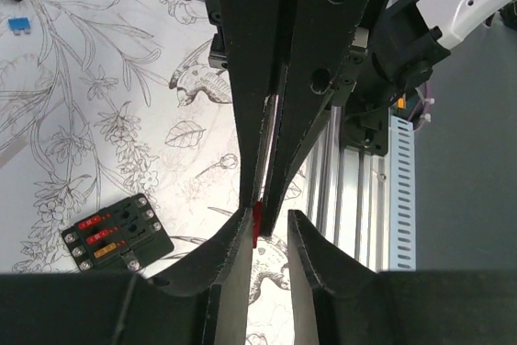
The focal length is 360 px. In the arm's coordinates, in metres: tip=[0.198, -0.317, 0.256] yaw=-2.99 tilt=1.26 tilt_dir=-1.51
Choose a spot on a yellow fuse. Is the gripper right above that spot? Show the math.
Yellow fuse: pixel (110, 247)
Spot straight below the gripper: (250, 223)
Offset right in the image ≈ -0.083 m
Offset up in the image ≈ 0.017 m (measured parallel to the ground, though from here the point appears below the landing spot)
Image right, in the arm's axes = (cos(yaw), sin(yaw)) = (cos(-2.99), sin(-2.99)) = (-0.989, -0.151)
Image up, in the arm's axes = (-sin(yaw), cos(yaw)) = (0.151, -0.989)
Move = offset right × image right + offset up × image up = -0.083 × (-0.989, -0.151) + 0.017 × (0.151, -0.989) = (0.085, -0.004) m
New position = tip + move = (0.198, -0.317) + (0.085, -0.004) = (0.283, -0.321) m
Length of the move = √(0.085² + (-0.004)²) = 0.085 m
Lined up (within 0.02 m)? 0.085 ≥ 0.02, so no
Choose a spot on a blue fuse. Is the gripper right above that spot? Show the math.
Blue fuse: pixel (18, 24)
Spot straight below the gripper: (250, 223)
Offset right in the image ≈ -0.219 m
Offset up in the image ≈ 0.260 m
Image right, in the arm's axes = (cos(yaw), sin(yaw)) = (cos(-2.99), sin(-2.99)) = (-0.989, -0.151)
Image up, in the arm's axes = (-sin(yaw), cos(yaw)) = (0.151, -0.989)
Move = offset right × image right + offset up × image up = -0.219 × (-0.989, -0.151) + 0.260 × (0.151, -0.989) = (0.256, -0.224) m
New position = tip + move = (0.198, -0.317) + (0.256, -0.224) = (0.454, -0.541) m
Length of the move = √(0.256² + (-0.224)²) = 0.340 m
Lined up (within 0.02 m)? 0.340 ≥ 0.02, so no
